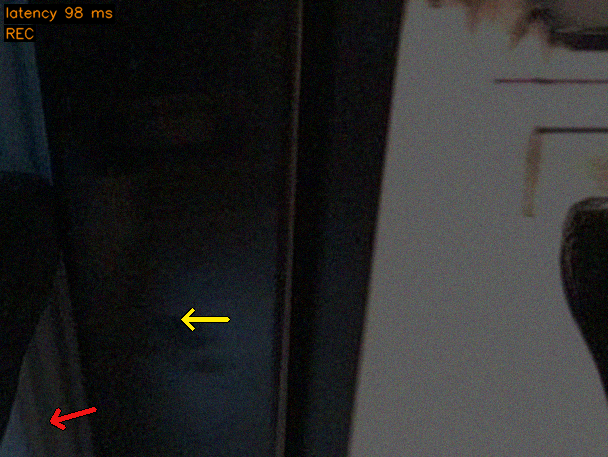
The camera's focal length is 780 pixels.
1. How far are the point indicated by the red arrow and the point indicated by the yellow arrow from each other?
about 28 mm
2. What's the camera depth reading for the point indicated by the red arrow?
about 118 mm
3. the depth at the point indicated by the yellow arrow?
about 109 mm
